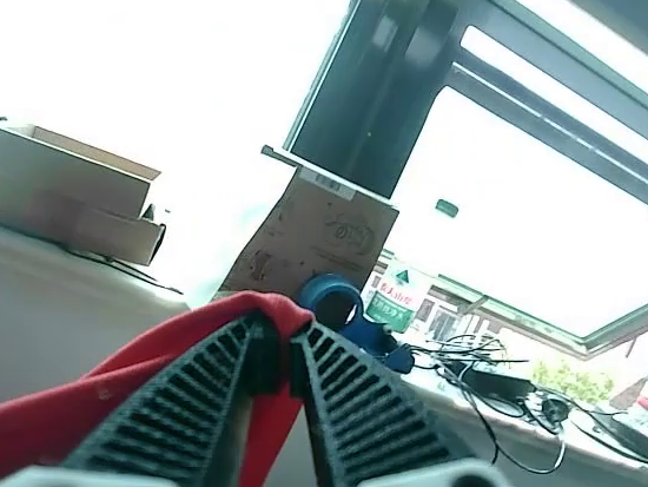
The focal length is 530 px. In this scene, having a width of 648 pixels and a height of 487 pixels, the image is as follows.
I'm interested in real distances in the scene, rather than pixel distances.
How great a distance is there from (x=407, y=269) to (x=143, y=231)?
0.348 meters

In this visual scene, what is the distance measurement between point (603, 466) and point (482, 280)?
1.245 feet

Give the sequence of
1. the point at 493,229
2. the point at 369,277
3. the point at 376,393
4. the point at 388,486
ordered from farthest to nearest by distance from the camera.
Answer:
1. the point at 493,229
2. the point at 369,277
3. the point at 376,393
4. the point at 388,486

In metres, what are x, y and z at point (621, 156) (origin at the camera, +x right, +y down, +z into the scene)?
(0.510, -0.150, 0.944)

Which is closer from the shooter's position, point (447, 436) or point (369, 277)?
point (447, 436)

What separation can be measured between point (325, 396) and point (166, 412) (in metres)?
0.029

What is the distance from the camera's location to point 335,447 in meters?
0.088

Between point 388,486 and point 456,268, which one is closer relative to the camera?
point 388,486

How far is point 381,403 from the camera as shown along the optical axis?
0.322ft

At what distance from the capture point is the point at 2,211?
0.568m

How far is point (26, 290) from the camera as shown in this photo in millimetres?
538

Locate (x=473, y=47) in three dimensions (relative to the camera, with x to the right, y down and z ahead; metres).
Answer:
(0.231, -0.304, 0.840)

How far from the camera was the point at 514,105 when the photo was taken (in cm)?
87.7

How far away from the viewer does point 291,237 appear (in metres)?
0.665

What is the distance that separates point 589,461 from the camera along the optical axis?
696 mm

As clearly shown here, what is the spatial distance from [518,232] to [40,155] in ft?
2.585

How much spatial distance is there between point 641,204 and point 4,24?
1085 millimetres

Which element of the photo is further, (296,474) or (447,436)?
(296,474)

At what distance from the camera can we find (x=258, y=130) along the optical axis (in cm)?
81.4

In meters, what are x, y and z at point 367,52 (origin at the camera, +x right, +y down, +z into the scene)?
(0.061, -0.270, 0.758)

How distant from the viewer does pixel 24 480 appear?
0.239 ft

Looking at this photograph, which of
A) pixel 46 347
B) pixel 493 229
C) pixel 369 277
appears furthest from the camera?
pixel 493 229

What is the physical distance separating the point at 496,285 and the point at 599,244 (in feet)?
0.678
